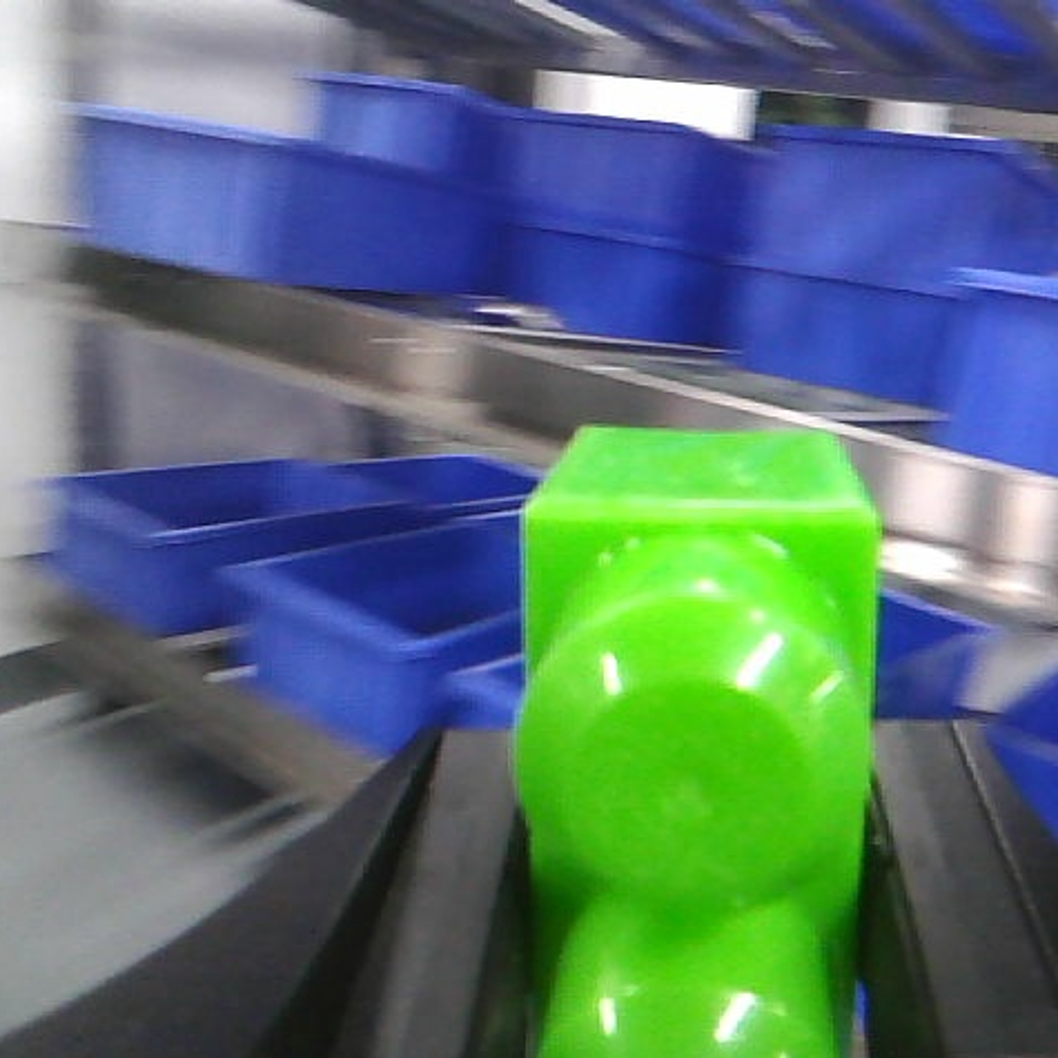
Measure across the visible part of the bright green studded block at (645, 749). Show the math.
Actual size ≈ 3.1 cm
Endpoints: (515, 745), (871, 757)
Size in pixels = √((871 - 515)² + (757 - 745)²) = 356 px
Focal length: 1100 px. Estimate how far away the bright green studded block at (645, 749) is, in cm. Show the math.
Distance from the camera = focal length × actual size / size in pixels = 1100 × 3.1 / 356 = 9.6 cm
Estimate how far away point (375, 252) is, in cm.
137.8
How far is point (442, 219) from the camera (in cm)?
151.8
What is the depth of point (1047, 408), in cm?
90.6
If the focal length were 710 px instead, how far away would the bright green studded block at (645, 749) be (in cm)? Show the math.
Distance from the camera = focal length × actual size / size in pixels = 710 × 3.1 / 356 = 6.2 cm
